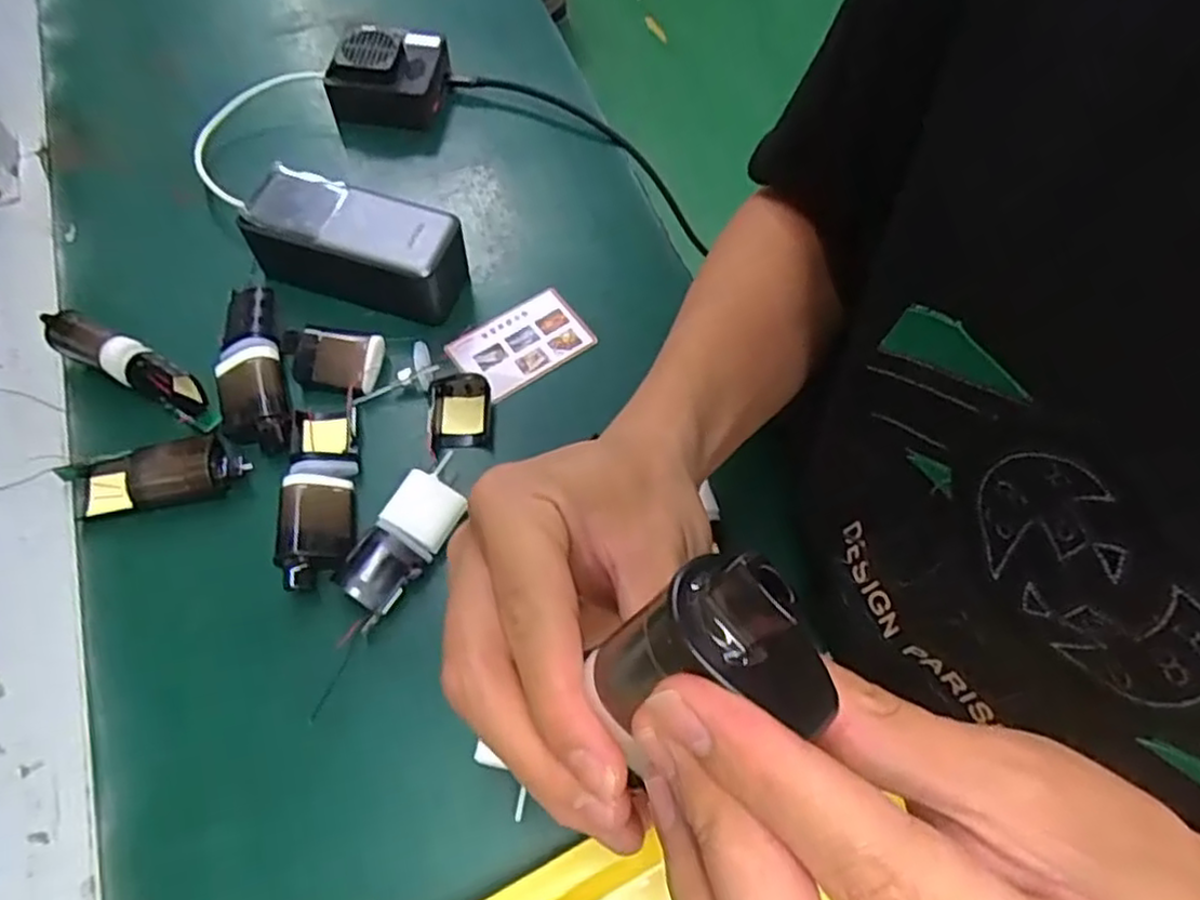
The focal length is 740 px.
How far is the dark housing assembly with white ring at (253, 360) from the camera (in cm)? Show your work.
Edge pixels: (245, 287), (269, 455)
Actual size ≈ 10.0 cm
Size in the image = √((269 - 245)² + (455 - 287)²) = 170 px
Distance = focal length × actual size / size in the image = 740 × 10.0 / 170 = 43.5 cm
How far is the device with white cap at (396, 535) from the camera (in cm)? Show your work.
Edge pixels: (454, 451), (349, 598)
Actual size ≈ 9.8 cm
Size in the image = √((454 - 349)² + (598 - 451)²) = 181 px
Distance = focal length × actual size / size in the image = 740 × 9.8 / 181 = 40.1 cm
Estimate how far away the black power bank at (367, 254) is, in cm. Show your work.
Edge pixels: (239, 212), (468, 277)
Actual size ≈ 14.9 cm
Size in the image = √((468 - 239)² + (277 - 212)²) = 238 px
Distance = focal length × actual size / size in the image = 740 × 14.9 / 238 = 46.3 cm
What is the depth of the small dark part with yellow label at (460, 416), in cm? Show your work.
Edge pixels: (461, 372), (461, 449)
Actual size ≈ 4.5 cm
Size in the image = 449 - 372 = 77 px
Distance = focal length × actual size / size in the image = 740 × 4.5 / 77 = 43.2 cm
